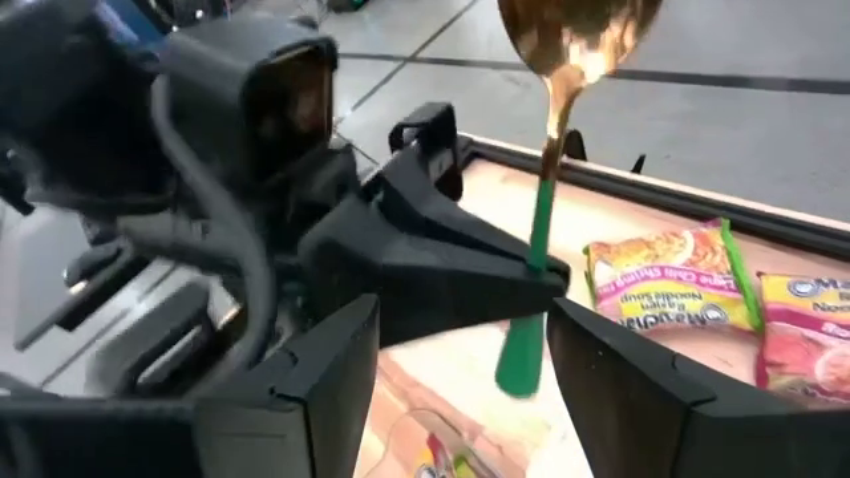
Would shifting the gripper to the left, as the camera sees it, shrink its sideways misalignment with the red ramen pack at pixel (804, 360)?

no

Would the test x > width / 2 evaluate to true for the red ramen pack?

yes

